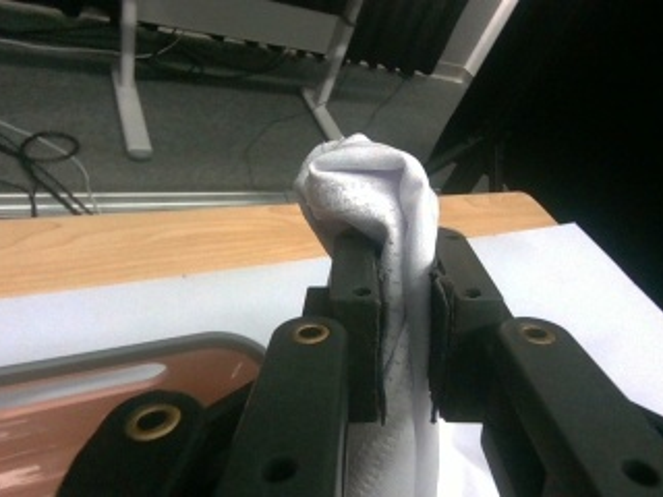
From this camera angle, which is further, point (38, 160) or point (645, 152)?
point (38, 160)

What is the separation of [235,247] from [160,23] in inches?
54.15

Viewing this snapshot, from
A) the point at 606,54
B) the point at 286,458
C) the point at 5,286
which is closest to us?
the point at 286,458

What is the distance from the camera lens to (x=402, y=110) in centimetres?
224.7

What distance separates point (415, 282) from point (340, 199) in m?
0.024

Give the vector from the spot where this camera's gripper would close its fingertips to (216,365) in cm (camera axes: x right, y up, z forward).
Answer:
(-8.1, -6.0, 15.0)

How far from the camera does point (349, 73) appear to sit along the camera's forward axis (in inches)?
91.93

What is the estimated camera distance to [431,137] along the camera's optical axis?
7.069 ft

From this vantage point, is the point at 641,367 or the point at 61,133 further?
the point at 61,133

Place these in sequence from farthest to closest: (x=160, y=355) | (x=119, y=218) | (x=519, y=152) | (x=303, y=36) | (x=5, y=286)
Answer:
(x=303, y=36)
(x=519, y=152)
(x=119, y=218)
(x=5, y=286)
(x=160, y=355)

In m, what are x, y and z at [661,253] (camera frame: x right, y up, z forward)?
(0.743, -0.011, 0.967)

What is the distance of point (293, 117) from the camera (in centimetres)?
185.4

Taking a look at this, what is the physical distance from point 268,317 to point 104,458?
0.332m

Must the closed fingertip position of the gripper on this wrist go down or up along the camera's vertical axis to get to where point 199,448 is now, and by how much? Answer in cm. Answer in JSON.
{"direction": "down", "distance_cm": 1.6}

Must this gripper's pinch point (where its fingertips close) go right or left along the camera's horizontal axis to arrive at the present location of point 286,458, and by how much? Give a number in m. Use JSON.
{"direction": "left", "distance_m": 0.020}

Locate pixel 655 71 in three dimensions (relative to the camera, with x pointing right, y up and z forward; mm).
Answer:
(781, 427, 1035)

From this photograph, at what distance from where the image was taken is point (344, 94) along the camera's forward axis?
2.162 metres

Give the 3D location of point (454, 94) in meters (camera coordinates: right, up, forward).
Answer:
(0.743, 0.929, 2.667)

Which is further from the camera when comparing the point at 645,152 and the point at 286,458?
the point at 645,152

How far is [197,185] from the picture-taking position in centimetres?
139.6

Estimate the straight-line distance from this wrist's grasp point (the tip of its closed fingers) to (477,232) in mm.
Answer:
532

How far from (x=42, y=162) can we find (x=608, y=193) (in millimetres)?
1519

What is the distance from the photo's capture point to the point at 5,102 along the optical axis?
137.0 centimetres

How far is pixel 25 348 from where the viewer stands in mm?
301

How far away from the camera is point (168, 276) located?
15.78 inches

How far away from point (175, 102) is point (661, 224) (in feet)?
5.071

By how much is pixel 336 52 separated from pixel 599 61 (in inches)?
36.77
